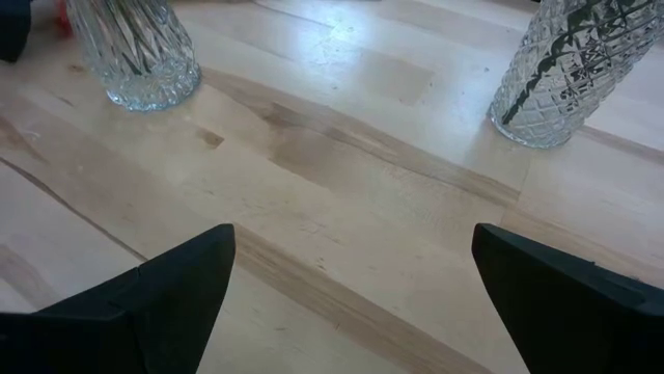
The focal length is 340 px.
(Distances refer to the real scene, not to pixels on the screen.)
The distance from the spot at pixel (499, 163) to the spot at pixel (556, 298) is 15 centimetres.
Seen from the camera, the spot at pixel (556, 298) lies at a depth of 7 centimetres.
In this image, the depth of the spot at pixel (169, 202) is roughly 20 centimetres.
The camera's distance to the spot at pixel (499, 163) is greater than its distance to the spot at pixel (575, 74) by 4 centimetres.
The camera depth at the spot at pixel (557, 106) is 19 centimetres.
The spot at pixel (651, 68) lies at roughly 25 centimetres from the camera.
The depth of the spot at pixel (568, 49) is 17 centimetres.
